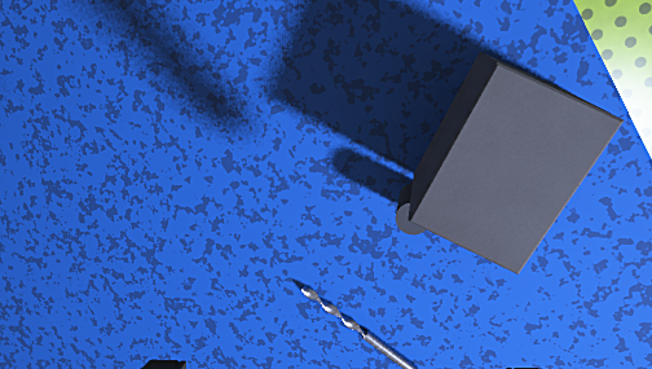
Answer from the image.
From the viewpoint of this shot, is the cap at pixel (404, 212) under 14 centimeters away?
No
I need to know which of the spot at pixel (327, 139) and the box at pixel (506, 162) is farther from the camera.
The spot at pixel (327, 139)
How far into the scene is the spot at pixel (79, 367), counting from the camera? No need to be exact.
Approx. 33 centimeters
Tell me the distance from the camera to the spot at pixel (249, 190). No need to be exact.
Approx. 27 centimeters
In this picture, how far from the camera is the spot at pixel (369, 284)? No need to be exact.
Approx. 27 centimeters
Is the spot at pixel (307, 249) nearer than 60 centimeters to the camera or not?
Yes
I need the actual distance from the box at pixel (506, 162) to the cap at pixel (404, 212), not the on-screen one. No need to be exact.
Approx. 6 centimeters
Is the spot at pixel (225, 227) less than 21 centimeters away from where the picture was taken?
No
